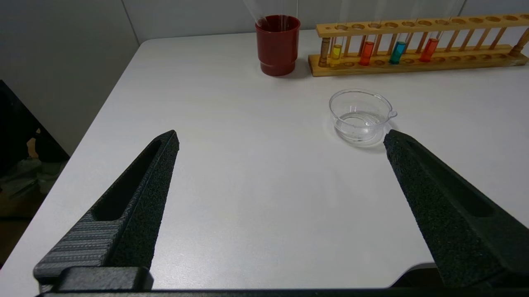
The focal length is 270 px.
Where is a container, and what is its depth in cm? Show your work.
Position in the image: (360, 115)
Opposite edges: (329, 108), (392, 127)
Size in the image = √((392 − 329)² + (127 − 108)²) = 66 px
Real size ≈ 10.0 cm
Distance = focal length × real size / size in the image = 270 × 10.0 / 66 = 40.9 cm
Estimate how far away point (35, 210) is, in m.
1.221
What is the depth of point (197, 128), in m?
0.423
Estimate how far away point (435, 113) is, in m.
0.421
